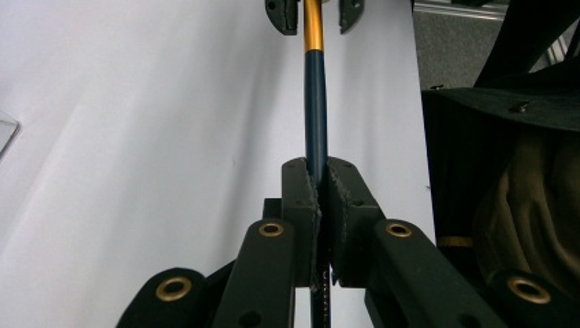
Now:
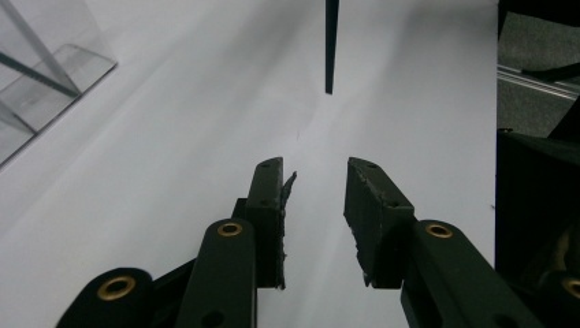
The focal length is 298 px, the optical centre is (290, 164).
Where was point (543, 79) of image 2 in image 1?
[472, 6]
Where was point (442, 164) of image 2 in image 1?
[378, 156]
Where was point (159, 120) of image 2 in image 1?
[86, 181]
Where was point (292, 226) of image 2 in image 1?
hidden
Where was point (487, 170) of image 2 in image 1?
[419, 151]
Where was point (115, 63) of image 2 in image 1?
[17, 125]
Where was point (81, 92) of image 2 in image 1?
out of view
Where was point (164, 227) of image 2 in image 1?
[121, 296]
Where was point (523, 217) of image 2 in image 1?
[463, 170]
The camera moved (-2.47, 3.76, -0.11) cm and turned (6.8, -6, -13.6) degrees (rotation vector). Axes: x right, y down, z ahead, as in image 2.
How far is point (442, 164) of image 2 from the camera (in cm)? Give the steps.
Same point in image 1: (378, 156)
Lens distortion: small
Without the rotation = (378, 156) rotated by (-6.8, 6, 13.6) degrees = (409, 217)
Parallax in y = 217 − 164 = 53 px
Pixels from centre = 217 − 164 = 53 px
Depth = (focal length × move down − pixels from centre × move ahead) ÷ parallax = (298 × 3.76 − 53 × (-0.11)) ÷ 53 = (1120.48 − (-5.83)) ÷ 53 = 1126.31 ÷ 53 = 21.3 cm
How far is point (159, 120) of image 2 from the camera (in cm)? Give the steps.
Same point in image 1: (86, 181)
Lens distortion: small
Without the rotation = (86, 181) rotated by (-6.8, 6, 13.6) degrees = (126, 172)
Parallax in y = 172 − 120 = 52 px
Pixels from centre = 172 − 164 = 8 px
Depth = (focal length × move down − pixels from centre × move ahead) ÷ parallax = (298 × 3.76 − 8 × (-0.11)) ÷ 52 = (1120.48 − (-0.88)) ÷ 52 = 1121.36 ÷ 52 = 21.6 cm
